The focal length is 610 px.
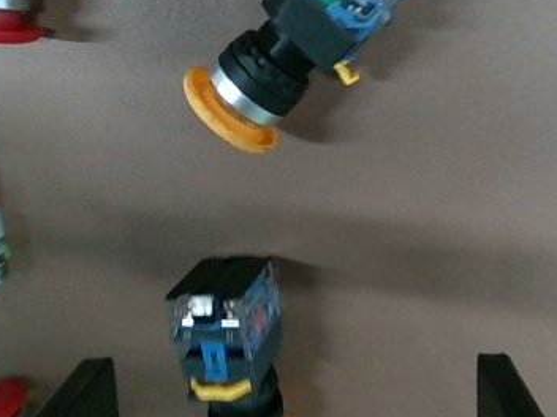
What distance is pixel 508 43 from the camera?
0.617 ft

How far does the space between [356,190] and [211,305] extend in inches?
2.57

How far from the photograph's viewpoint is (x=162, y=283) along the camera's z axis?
0.267 meters

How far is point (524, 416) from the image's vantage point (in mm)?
119

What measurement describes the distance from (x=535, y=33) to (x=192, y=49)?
0.395ft

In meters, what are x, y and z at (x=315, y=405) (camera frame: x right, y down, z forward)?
(0.016, 0.082, 0.265)

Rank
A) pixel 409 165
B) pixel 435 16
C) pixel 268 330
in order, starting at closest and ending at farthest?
1. pixel 435 16
2. pixel 409 165
3. pixel 268 330

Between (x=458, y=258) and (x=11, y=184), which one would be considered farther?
(x=11, y=184)

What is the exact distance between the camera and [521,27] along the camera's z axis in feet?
0.607

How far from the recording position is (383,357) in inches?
9.67

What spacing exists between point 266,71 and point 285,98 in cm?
1.1

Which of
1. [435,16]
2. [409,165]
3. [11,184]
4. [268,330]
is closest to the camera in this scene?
[435,16]

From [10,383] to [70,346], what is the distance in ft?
0.132

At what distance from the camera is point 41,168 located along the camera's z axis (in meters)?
0.265

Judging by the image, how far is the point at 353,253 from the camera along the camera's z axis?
0.767 feet

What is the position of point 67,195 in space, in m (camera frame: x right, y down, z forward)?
(-0.088, -0.006, 0.266)

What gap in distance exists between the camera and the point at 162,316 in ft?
0.897

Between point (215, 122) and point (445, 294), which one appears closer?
point (215, 122)

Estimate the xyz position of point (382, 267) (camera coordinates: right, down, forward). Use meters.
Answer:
(0.039, 0.022, 0.232)

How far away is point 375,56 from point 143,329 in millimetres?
158

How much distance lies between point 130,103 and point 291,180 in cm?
7.0

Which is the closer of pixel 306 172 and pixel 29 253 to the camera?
pixel 306 172

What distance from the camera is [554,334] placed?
0.219 meters
